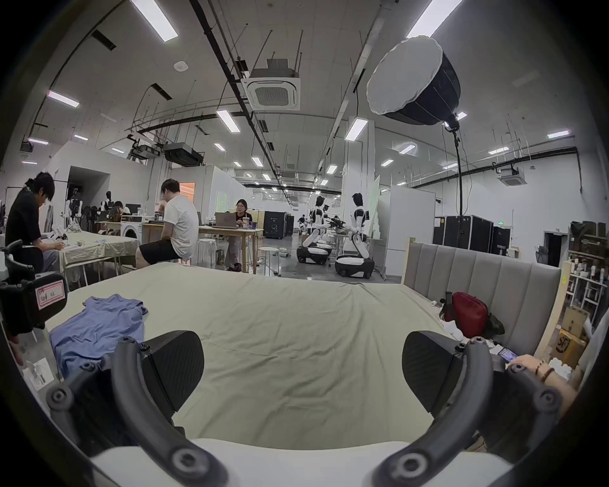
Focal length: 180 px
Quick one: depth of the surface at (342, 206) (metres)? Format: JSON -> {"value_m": 6.15}
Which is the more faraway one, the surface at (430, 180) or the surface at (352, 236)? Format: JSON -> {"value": "surface at (430, 180)"}
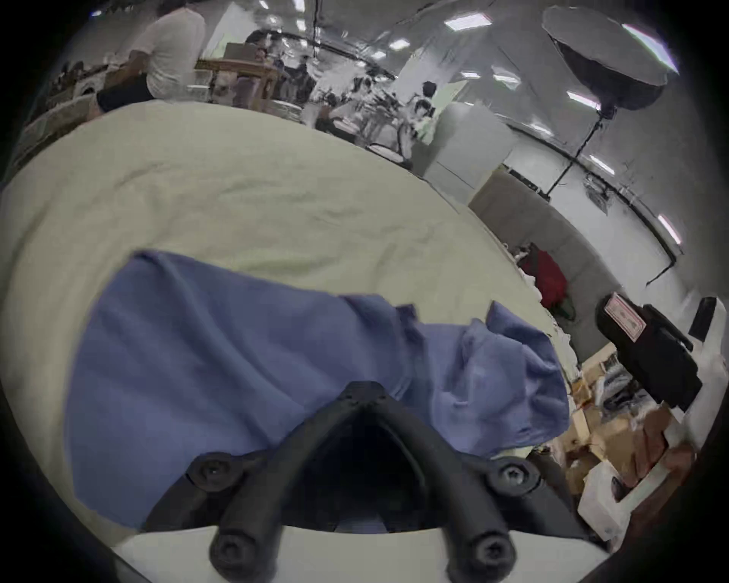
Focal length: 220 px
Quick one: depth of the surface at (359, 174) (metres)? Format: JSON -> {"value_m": 0.50}
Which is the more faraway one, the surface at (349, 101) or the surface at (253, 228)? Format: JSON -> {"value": "surface at (349, 101)"}
